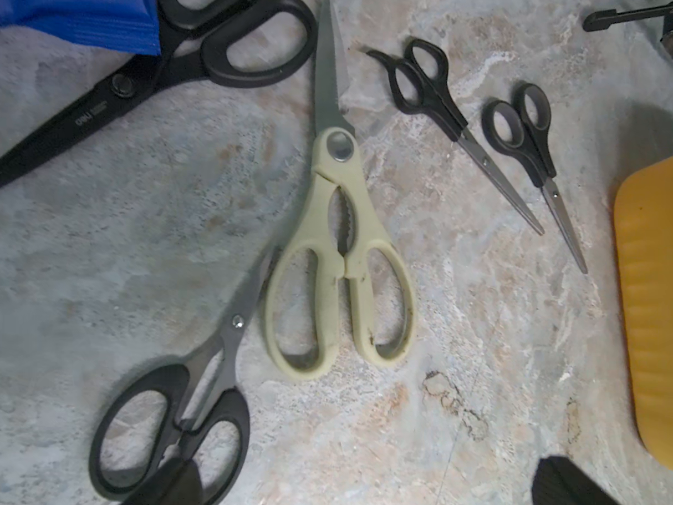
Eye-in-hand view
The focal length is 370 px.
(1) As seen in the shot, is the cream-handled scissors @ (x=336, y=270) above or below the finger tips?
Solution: Above.
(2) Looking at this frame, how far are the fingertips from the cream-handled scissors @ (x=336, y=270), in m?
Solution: 0.106 m.
